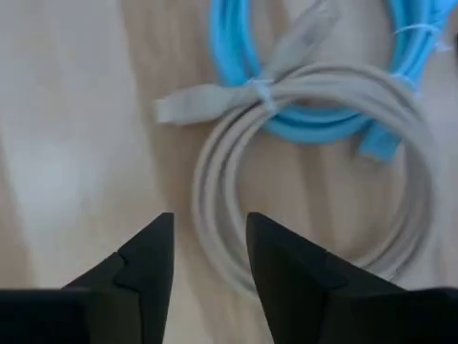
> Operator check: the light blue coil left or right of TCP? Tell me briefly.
The light blue coil? right.
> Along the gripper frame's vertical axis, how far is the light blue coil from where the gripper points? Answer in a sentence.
It's 0.020 m up.
